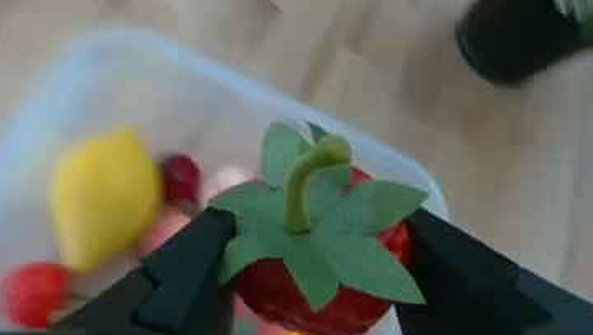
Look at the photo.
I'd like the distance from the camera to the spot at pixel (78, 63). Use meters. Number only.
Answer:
0.304
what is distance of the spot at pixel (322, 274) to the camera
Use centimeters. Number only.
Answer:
8.7
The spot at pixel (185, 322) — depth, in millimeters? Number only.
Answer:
62
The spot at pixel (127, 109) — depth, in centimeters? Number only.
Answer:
29.9
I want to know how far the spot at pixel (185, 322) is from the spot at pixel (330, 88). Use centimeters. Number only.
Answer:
31.1
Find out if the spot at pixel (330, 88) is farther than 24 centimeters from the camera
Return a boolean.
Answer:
True
